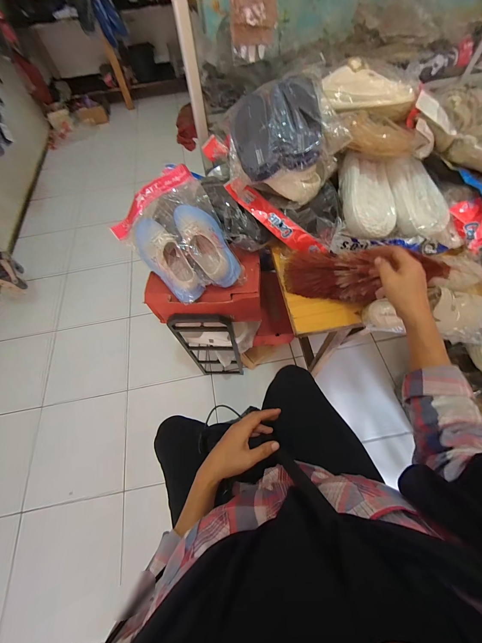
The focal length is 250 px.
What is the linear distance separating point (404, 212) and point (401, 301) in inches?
11.27

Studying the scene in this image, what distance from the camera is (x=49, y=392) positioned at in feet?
4.209

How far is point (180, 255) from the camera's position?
0.588 meters

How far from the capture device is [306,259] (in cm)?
59.9

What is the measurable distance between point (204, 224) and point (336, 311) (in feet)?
1.251

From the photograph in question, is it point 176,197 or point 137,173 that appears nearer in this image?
point 176,197

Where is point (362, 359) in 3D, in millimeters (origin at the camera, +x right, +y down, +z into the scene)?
(572, 179, 1174)

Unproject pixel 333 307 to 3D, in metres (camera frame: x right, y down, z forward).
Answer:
(0.216, -0.034, 0.581)

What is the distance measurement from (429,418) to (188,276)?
51.9 cm

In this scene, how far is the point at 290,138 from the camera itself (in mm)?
478

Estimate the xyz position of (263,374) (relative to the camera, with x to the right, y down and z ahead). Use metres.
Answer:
(0.108, 0.257, 1.217)

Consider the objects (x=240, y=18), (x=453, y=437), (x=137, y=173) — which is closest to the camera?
(x=453, y=437)

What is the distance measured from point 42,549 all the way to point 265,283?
147.1cm

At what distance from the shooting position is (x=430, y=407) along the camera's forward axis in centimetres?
34.5

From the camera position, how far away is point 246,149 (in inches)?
19.89

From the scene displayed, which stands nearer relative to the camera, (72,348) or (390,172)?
(390,172)

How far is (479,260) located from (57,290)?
1879mm

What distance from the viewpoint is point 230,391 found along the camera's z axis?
3.908ft

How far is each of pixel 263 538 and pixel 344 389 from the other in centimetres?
103.4

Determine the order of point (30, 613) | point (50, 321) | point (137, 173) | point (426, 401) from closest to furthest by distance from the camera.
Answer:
point (426, 401) → point (30, 613) → point (50, 321) → point (137, 173)

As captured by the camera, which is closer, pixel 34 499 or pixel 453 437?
pixel 453 437

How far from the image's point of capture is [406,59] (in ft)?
2.124

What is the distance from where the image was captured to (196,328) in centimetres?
76.6
